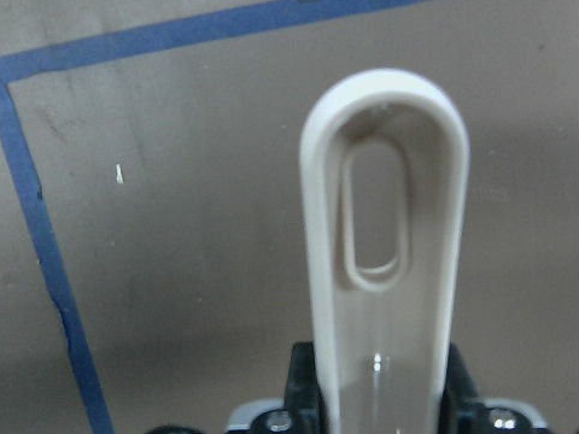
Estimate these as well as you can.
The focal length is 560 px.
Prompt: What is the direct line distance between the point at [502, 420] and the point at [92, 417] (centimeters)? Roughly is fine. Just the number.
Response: 21

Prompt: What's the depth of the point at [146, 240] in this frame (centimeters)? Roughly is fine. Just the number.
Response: 24

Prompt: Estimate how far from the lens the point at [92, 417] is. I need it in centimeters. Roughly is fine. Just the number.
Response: 26

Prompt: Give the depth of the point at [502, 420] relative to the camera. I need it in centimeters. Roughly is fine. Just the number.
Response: 10

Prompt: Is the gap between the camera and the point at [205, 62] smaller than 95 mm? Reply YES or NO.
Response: NO.

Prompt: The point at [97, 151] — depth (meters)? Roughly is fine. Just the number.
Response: 0.23

